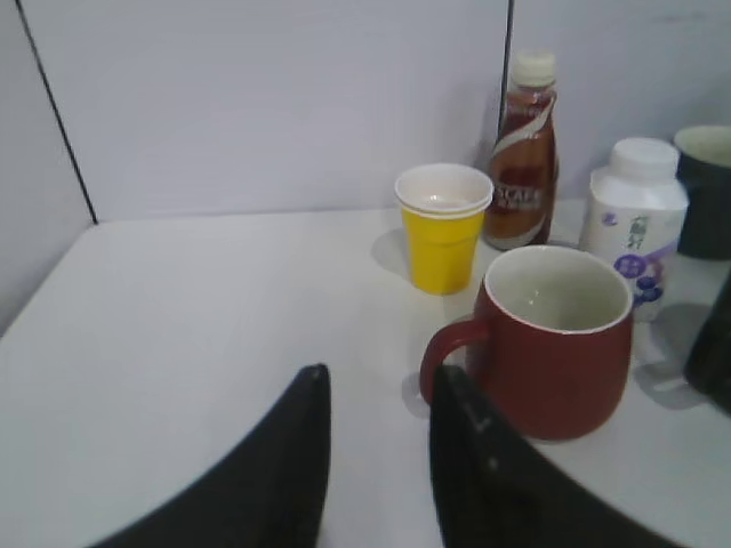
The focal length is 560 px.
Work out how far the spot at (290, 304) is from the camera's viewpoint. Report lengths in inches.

From where the picture was taken, the spot at (290, 304) is about 16.9 inches away.

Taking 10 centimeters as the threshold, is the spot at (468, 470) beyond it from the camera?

no

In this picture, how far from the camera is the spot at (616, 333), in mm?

Seen from the camera, the spot at (616, 333) lies at a depth of 281 millimeters.

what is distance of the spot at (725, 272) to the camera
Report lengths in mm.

From where the picture was taken, the spot at (725, 272) is about 441 millimeters away.

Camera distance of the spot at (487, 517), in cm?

The spot at (487, 517) has a depth from the camera of 7.0 centimeters.

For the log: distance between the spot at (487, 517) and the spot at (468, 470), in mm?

The real-world distance between the spot at (487, 517) and the spot at (468, 470) is approximately 12 millimeters.

